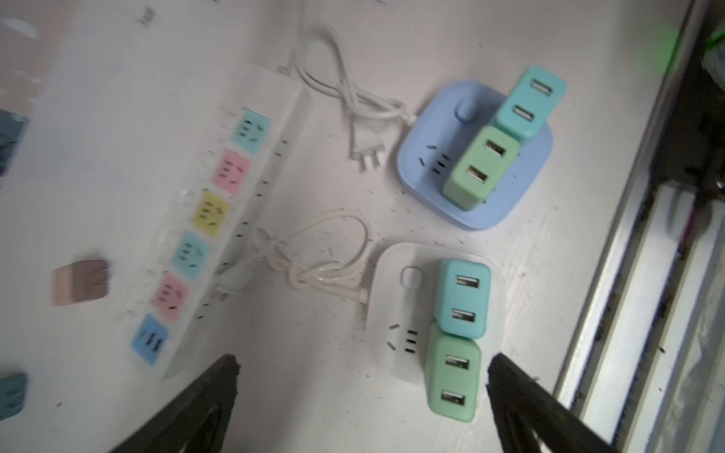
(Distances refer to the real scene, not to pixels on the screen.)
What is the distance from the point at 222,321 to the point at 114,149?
0.261 metres

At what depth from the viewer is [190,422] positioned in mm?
70

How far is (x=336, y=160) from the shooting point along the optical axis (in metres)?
0.256

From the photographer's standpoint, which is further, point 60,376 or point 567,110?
point 60,376

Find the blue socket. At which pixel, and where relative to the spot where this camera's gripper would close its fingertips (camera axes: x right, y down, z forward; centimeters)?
(436,130), offset (6.2, -12.0, 11.4)

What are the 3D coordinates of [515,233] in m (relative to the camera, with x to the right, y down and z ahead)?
(0.129, 0.009, 0.213)

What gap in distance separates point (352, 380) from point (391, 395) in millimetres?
36

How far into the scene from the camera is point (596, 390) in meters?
0.189

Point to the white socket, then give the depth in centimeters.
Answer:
[388, 306], 20.6 centimeters

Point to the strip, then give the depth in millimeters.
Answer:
[203, 219], 246 millimeters

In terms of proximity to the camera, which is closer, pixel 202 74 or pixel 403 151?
pixel 403 151

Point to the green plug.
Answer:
[452, 376]

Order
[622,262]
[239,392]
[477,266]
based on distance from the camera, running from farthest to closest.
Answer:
1. [239,392]
2. [622,262]
3. [477,266]

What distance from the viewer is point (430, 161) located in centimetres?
20.6

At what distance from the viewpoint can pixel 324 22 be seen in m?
0.278

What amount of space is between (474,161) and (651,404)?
21.0cm

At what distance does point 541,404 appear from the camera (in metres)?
0.069

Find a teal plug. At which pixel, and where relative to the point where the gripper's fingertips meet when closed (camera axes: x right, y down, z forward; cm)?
[462, 298], offset (6.1, -0.8, 5.7)

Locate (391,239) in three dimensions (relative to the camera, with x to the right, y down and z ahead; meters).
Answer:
(0.028, 0.016, 0.235)

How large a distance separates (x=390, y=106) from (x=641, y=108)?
0.201m

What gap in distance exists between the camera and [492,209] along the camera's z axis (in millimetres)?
192

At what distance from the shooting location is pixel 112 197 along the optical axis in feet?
1.046
